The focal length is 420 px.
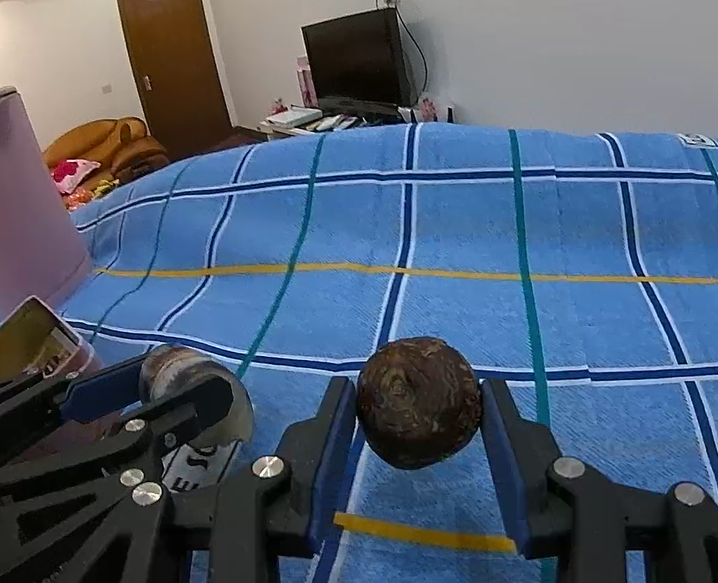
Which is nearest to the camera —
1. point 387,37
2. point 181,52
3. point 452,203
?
point 452,203

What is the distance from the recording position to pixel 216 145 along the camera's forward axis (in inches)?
162.90

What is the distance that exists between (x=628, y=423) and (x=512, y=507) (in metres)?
0.108

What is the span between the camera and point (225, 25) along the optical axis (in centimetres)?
317.1

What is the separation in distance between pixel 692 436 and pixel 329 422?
150 millimetres

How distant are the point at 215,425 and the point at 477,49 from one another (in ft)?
5.105

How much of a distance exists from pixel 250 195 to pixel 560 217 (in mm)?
240

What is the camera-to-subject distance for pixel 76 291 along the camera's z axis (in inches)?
13.94

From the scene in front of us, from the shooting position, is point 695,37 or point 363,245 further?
point 695,37

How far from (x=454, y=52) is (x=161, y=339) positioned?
1.566 m

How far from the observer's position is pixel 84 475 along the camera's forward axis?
8.8 cm

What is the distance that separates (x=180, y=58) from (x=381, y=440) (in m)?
4.559

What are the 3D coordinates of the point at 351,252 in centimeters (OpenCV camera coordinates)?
(-0.5, -2.6, 28.2)

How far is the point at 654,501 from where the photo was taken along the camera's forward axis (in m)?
0.060

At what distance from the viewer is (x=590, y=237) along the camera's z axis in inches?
9.25

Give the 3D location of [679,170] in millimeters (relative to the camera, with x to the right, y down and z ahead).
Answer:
(218, -84, 212)

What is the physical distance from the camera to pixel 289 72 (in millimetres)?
2562

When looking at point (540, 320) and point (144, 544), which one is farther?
point (540, 320)

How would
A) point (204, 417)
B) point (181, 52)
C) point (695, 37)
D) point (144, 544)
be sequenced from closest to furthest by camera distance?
point (144, 544), point (204, 417), point (695, 37), point (181, 52)

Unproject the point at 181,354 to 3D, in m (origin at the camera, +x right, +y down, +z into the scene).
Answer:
(-0.076, 0.027, 0.163)

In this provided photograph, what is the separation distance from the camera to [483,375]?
182 mm

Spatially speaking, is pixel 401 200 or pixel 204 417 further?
pixel 401 200

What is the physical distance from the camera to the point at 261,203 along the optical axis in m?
0.324
